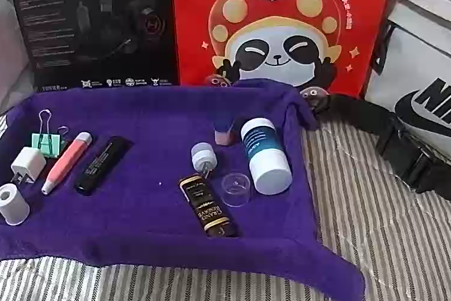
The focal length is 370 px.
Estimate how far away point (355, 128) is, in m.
0.426
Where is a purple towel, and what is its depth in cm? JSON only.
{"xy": [140, 213], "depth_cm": 33.0}
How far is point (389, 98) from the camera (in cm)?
40.4
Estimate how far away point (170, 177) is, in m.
0.359
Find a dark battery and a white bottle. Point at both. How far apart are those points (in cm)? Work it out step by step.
Dark battery: pixel (209, 208), depth ≈ 32.4 cm
White bottle: pixel (266, 154), depth ≈ 33.5 cm
Gap across the image ≈ 7.1 cm
Depth gap = 33.5 - 32.4 = 1.1 cm
Straight-line distance = √(gap across the image² + depth gap²) = √(7.1² + 1.1²) = 7.2 cm
